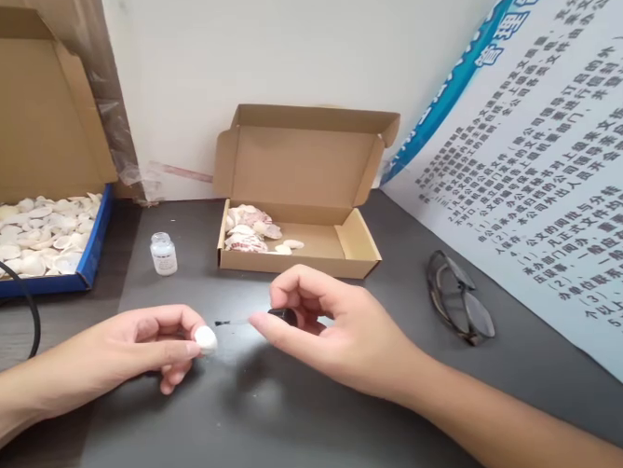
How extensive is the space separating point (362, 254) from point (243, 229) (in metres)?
0.152

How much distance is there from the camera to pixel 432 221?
47.9 cm

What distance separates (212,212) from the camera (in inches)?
16.09

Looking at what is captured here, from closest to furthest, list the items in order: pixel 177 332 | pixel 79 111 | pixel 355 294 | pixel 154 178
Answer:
1. pixel 355 294
2. pixel 177 332
3. pixel 79 111
4. pixel 154 178

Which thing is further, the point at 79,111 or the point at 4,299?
the point at 79,111

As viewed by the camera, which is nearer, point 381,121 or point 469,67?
point 381,121

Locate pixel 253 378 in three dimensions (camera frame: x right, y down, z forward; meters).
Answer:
(-0.047, 0.155, 0.233)

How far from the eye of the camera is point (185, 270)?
31.3 centimetres

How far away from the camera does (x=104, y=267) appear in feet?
0.918

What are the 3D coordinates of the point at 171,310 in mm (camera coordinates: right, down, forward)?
(-107, 79, 209)

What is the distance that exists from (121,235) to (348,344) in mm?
306

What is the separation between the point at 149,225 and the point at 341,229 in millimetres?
265

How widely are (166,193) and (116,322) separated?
0.285 metres

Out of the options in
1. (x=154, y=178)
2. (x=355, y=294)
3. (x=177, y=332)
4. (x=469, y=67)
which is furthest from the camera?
(x=469, y=67)

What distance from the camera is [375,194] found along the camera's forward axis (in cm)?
57.3

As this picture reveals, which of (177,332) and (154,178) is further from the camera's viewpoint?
(154,178)

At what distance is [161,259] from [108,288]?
0.245ft

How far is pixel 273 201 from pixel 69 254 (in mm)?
262

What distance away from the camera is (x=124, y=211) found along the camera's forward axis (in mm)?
371

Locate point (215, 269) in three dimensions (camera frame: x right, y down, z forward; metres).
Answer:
(-0.110, 0.055, 0.325)

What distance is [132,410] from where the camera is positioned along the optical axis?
0.613 ft

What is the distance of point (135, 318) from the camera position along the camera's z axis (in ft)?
0.607

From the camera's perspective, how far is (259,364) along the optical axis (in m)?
0.245
